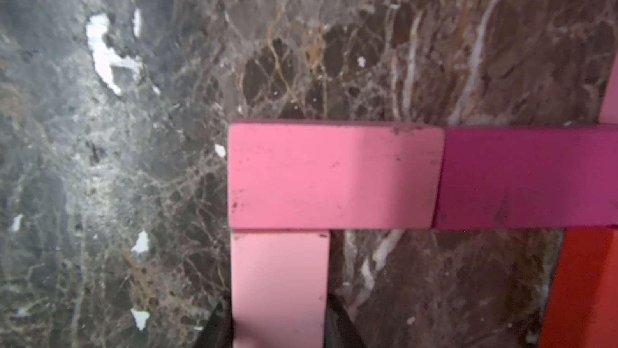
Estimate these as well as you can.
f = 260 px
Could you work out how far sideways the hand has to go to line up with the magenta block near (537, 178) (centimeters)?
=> Estimate: 7.6 centimeters right.
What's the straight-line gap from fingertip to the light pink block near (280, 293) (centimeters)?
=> I estimate 1.8 centimeters.
